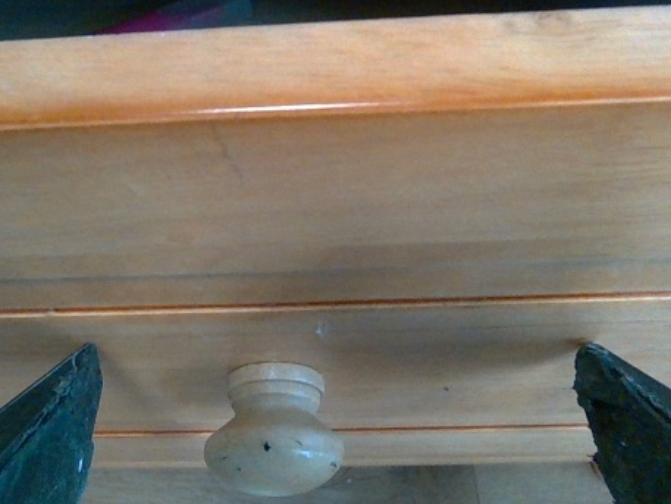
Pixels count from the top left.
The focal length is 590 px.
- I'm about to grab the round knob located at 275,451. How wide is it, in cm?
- roughly 1.8 cm
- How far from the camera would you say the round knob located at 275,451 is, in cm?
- It's about 9.1 cm away.
